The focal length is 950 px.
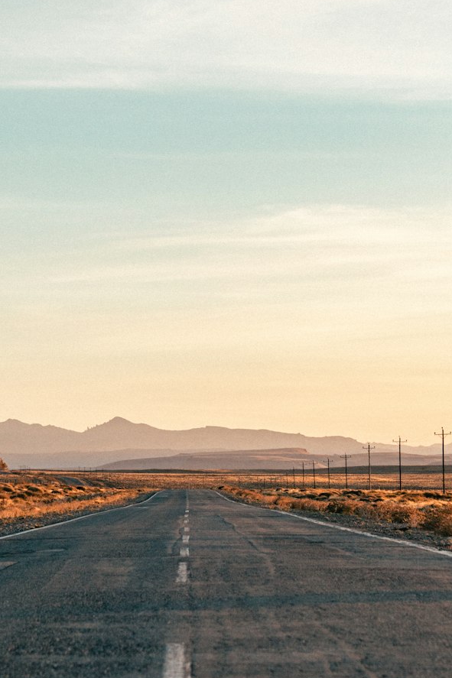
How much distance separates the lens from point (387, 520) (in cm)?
3116

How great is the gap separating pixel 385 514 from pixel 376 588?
22.0m

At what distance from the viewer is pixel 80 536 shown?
23093 mm

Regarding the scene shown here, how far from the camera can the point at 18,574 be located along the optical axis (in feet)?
44.8

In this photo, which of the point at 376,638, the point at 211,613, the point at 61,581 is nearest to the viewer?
the point at 376,638

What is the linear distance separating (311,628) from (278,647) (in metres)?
0.93

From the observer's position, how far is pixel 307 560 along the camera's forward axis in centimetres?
1529

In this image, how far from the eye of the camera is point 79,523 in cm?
3036

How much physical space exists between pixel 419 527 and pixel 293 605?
55.3ft

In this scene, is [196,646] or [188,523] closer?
[196,646]

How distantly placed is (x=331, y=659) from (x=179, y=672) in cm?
123

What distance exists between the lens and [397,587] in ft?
38.4

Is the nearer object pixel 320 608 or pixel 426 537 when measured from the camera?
pixel 320 608

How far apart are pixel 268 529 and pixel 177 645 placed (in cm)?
1698

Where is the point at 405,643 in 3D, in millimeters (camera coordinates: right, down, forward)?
(1473, 2511, 8032)

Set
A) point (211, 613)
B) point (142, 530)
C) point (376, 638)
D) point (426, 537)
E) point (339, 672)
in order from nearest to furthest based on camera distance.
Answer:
point (339, 672) < point (376, 638) < point (211, 613) < point (426, 537) < point (142, 530)

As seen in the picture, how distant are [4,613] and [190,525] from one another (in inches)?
708

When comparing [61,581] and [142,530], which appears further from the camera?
[142,530]

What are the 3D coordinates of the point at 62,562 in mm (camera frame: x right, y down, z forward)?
(-2645, 3620, 15443)

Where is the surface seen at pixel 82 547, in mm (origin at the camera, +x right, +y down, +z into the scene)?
(-2845, 4150, 19006)

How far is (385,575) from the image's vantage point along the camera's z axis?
1294 cm

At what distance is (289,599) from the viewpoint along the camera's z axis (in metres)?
10.7

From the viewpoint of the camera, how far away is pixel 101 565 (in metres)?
15.0
